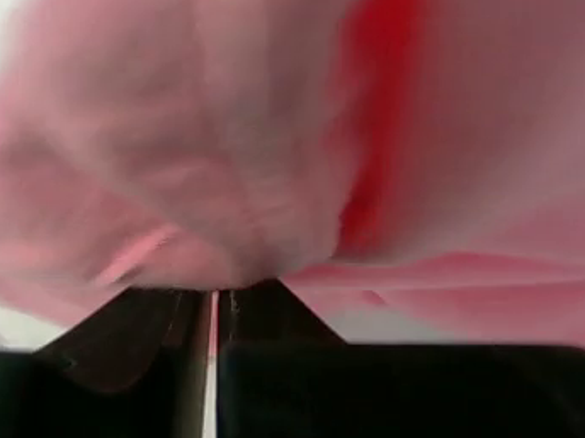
- What's the depth to the surface at (361,140)? Measure in cm.
= 16.5
- Nearer to camera: the surface at (376,365), or the surface at (359,112)?
= surface at (376,365)
- Which of the surface at (492,303) or the surface at (391,121) is the shorter distance from the camera?
= surface at (391,121)
- Estimate the distance from the camera to the surface at (570,70). Measure in cm.
= 17.4
- Straight-line distance, the surface at (361,140) to the surface at (376,365)? Measure in cm.
= 13.4
- How far back from the lens is the surface at (317,126)? Measure in cm.
= 15.6
